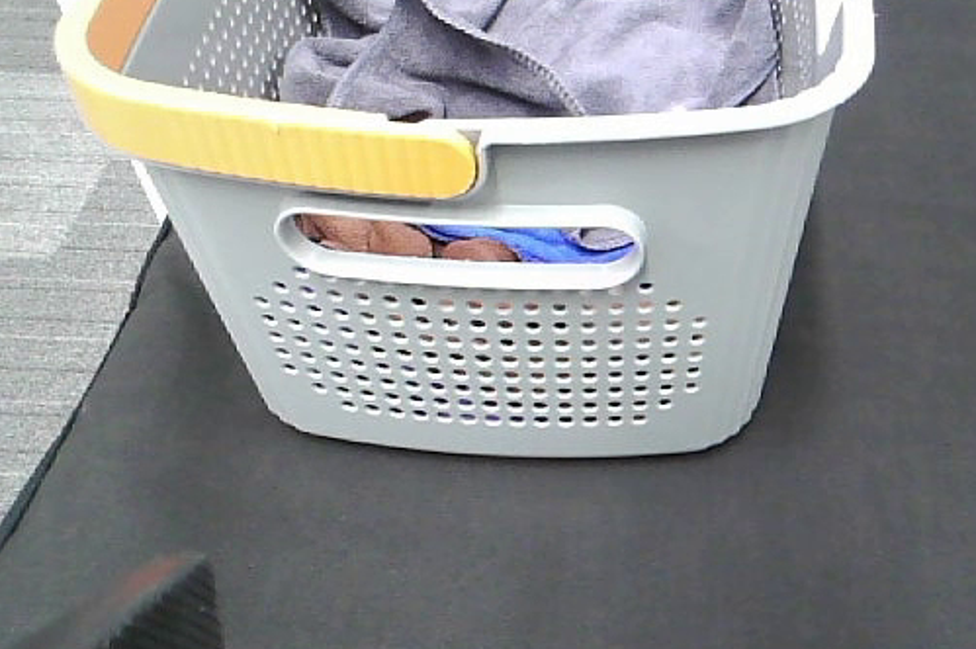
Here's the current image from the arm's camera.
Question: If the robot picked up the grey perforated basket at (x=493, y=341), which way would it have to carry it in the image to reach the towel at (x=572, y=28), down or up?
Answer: Up.

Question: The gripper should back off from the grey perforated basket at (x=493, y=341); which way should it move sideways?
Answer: Right.

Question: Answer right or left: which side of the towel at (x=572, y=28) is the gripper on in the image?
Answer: Right.

